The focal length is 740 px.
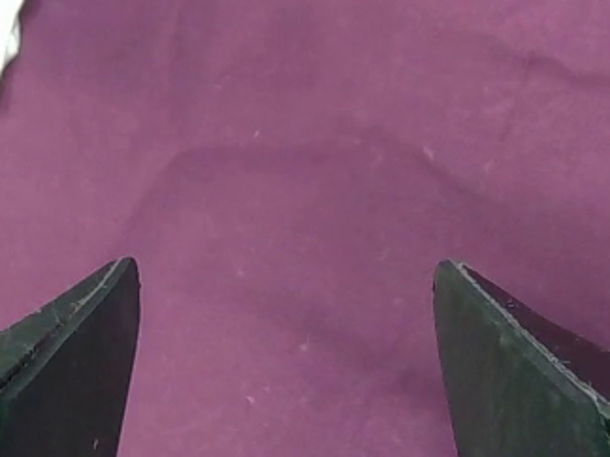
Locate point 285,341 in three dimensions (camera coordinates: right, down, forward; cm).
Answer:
(-0.6, 3.4, 23.0)

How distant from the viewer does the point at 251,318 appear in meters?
0.236

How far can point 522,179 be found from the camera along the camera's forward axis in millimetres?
200

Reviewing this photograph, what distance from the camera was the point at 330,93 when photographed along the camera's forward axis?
8.90 inches

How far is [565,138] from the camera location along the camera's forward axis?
196mm

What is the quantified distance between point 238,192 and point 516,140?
0.089 metres

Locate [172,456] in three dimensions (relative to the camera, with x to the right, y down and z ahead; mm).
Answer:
(-44, 75, 247)

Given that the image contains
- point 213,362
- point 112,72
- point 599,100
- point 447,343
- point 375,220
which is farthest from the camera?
point 112,72

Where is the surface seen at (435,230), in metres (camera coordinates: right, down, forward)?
(0.037, 0.000, 0.210)

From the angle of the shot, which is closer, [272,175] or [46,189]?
[272,175]

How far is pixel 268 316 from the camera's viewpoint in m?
0.233

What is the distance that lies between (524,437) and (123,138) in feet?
0.655

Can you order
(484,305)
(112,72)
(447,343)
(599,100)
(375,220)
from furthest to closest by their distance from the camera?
(112,72)
(375,220)
(599,100)
(447,343)
(484,305)

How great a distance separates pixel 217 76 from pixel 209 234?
5.3 cm

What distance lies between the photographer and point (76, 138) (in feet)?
0.891

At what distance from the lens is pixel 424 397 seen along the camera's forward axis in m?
0.210

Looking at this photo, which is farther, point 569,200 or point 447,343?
point 569,200

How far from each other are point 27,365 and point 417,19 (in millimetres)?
160

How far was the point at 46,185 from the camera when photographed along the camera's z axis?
0.911 ft

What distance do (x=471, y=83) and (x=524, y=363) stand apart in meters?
0.128

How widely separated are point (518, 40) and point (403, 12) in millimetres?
35

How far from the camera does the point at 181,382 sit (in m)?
0.247

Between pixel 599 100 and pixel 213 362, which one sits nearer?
pixel 599 100
